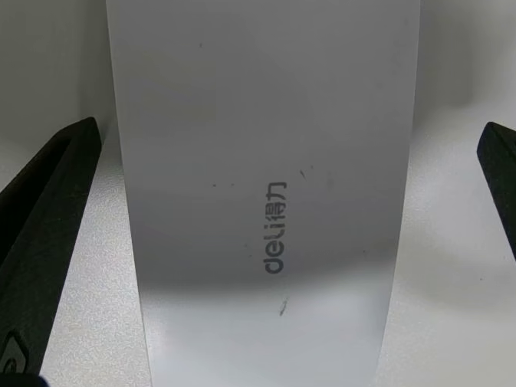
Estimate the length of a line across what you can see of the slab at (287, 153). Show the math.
Actual size ≈ 5.8 cm
Endpoints: (121, 156), (408, 152)
Size in pixels = √((408 - 121)² + (156 - 152)²) = 287 px
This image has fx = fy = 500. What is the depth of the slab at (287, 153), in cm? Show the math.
Depth = focal length × actual size / size in pixels = 500 × 5.8 / 287 = 10.1 cm
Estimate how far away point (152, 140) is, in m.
0.097
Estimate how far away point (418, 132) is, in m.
0.140
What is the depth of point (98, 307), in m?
0.144
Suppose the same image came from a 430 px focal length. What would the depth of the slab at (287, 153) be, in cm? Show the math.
Depth = focal length × actual size / size in pixels = 430 × 5.8 / 287 = 8.7 cm
